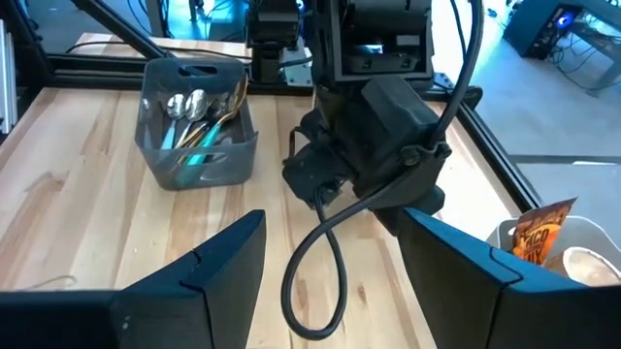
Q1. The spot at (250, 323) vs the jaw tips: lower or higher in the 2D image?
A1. The spot at (250, 323) is lower in the 2D image.

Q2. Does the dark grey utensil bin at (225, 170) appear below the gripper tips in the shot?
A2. No.

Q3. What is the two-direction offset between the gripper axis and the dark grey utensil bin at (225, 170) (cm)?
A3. The in-plane displacement from the gripper axis to the dark grey utensil bin at (225, 170) amounts to 11.5 cm to the left and 8.0 cm down.

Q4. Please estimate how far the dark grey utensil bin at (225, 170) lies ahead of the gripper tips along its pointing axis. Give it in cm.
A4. The forward distance from the fingertips along the tool axis to the dark grey utensil bin at (225, 170) is 27.5 cm.

